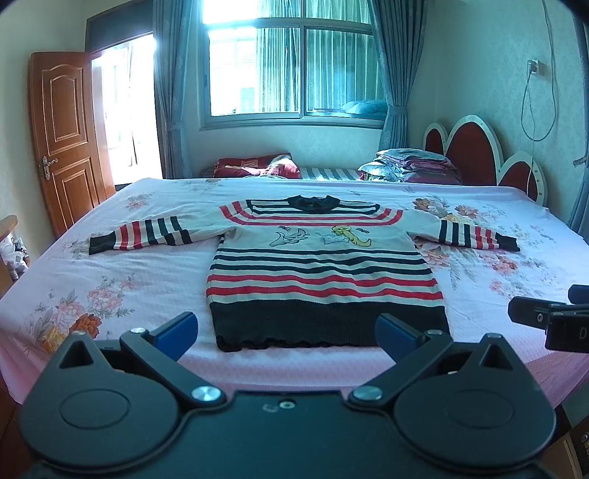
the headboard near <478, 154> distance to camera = 1.445 m.
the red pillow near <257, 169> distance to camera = 1.949 m.
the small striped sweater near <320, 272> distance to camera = 0.511 m.
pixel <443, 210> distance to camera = 0.803 m.
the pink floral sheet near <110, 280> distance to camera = 0.465 m.
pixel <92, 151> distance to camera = 2.048 m.
